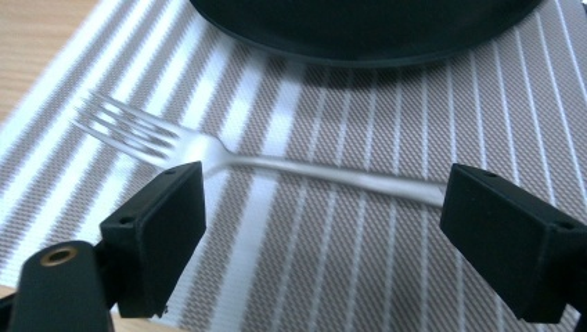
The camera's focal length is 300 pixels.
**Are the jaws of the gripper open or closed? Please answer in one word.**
Open

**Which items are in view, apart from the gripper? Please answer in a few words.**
A fork, a black dish, a striped placemat and a wooden surface.

**Depth to point [188, 280], please. (Unit: inches) No need to be exact. Number only.**
5

**Which is closer to the camera if you compare the fork at [277, 165] and the plate at [359, 32]?**
fork

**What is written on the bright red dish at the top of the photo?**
The dish at the top is black rather than red, and no writing is visible on it.

**How far is it from the fork at [277, 165] over to the plate at [359, 32] in inches? No need to be exact. Number only.**
4

